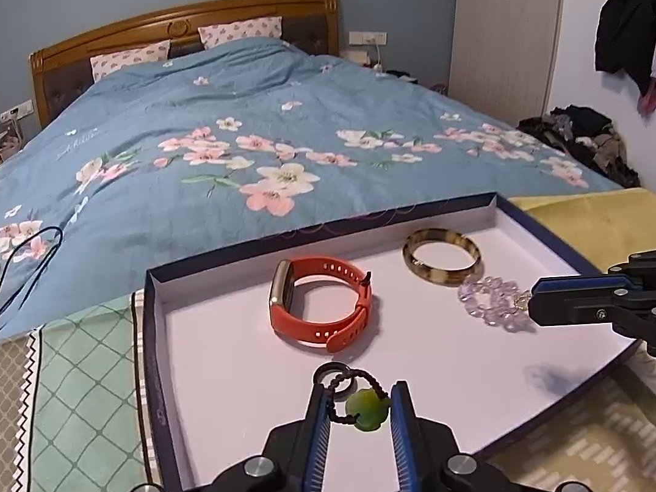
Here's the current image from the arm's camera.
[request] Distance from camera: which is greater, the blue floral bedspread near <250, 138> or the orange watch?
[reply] the blue floral bedspread
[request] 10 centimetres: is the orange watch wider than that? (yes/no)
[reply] no
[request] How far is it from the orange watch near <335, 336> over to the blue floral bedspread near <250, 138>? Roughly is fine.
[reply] 65 centimetres
